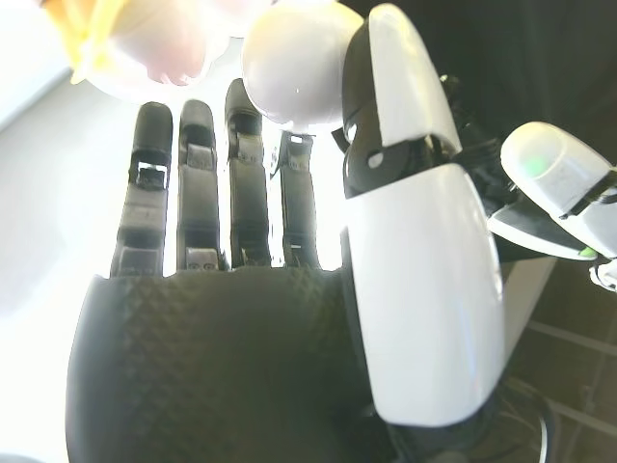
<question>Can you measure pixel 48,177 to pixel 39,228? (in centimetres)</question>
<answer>5 cm.</answer>
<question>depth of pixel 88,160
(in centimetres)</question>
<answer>30 cm.</answer>
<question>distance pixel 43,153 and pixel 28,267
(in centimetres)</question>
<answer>12 cm.</answer>
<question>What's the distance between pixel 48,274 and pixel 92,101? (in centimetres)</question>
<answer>18 cm.</answer>
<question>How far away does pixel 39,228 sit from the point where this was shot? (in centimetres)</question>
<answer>30 cm.</answer>
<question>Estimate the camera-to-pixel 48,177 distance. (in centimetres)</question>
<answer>29 cm.</answer>
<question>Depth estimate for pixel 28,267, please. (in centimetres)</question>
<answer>30 cm.</answer>
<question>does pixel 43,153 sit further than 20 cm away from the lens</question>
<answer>Yes.</answer>
